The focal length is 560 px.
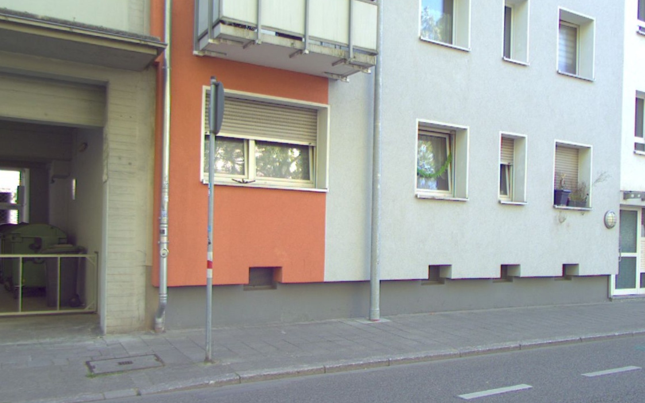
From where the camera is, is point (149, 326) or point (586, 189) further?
point (586, 189)

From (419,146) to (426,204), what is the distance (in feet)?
4.11

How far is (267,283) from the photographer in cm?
903

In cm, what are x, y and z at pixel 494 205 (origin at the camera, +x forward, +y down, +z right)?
(1134, 9, 340)

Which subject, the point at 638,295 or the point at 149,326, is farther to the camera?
the point at 638,295

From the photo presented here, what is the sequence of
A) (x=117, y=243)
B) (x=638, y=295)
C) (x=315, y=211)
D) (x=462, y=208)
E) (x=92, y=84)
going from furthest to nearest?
1. (x=638, y=295)
2. (x=462, y=208)
3. (x=315, y=211)
4. (x=92, y=84)
5. (x=117, y=243)

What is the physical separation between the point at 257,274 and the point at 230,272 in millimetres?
729

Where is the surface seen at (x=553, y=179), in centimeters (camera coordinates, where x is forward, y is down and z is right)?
(1273, -46, 509)

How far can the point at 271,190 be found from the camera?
875cm

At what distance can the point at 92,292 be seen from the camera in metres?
9.12

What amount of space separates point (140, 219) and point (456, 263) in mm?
5914

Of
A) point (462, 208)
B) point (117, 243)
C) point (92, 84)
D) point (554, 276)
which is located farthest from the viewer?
point (554, 276)

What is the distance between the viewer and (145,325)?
785cm

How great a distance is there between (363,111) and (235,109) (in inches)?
88.0

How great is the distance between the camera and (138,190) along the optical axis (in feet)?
25.7

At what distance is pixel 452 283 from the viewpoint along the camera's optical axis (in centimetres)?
1094

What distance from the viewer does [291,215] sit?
8950 millimetres

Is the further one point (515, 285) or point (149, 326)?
point (515, 285)

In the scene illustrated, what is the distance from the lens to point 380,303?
1003 cm

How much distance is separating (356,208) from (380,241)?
743mm

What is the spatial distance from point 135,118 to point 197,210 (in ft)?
4.92

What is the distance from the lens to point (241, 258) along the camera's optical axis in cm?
849

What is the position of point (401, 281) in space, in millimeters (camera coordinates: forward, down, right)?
(10313, 1412, 1442)
